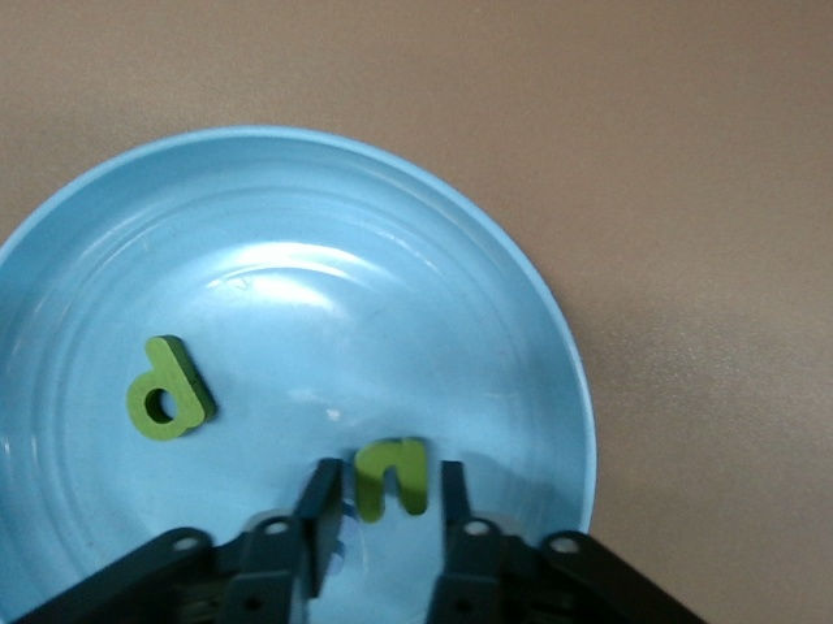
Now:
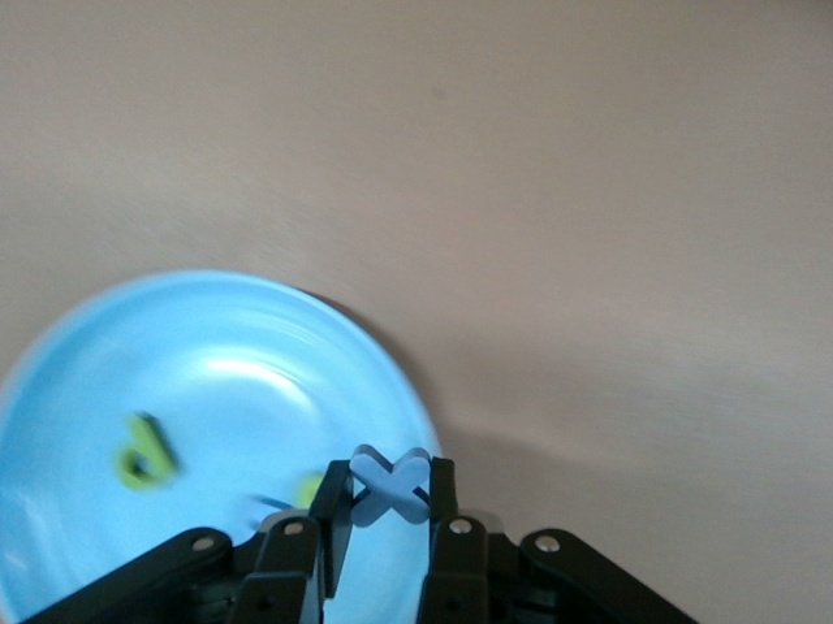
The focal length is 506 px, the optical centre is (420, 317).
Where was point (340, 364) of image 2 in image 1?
[439, 267]
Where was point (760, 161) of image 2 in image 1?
out of view
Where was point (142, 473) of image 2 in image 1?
[164, 416]
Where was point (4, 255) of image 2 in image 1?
out of view
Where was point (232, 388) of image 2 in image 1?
[284, 301]
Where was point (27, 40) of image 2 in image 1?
out of view
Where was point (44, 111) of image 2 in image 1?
out of view
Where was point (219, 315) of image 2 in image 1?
[266, 195]
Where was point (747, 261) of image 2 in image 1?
out of view
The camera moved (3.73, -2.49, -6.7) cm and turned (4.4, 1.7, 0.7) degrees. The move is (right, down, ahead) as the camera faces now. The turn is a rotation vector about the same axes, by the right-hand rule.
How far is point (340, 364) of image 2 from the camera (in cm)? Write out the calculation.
In image 1: (439, 267)
Lens distortion: small
With the camera's turn undone = (439, 267) rotated by (-4.4, -1.7, -0.7) degrees = (424, 306)
Disparity in x = 424 - 340 = 84 px
Pixels from centre = 424 - 420 = 4 px
Depth = (focal length * move right - pixels from centre * move ahead) / disparity = (506 * 3.73 - 4 * (-6.7)) / 84 = (1887.38 - (-26.8)) / 84 = 1914.18 / 84 = 22.8 cm
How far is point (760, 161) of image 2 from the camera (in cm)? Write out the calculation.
In image 1: out of view, so can't triangulate
Depth: about 23.9 cm
